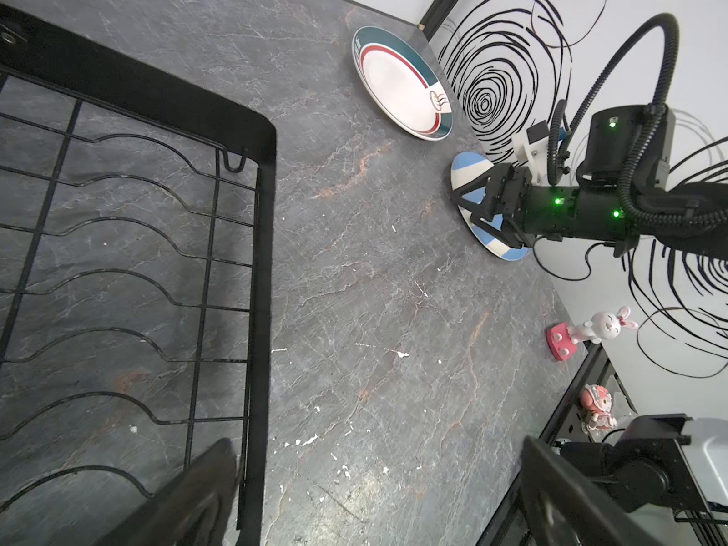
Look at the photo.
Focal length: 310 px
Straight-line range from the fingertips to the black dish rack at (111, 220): 0.25 m.
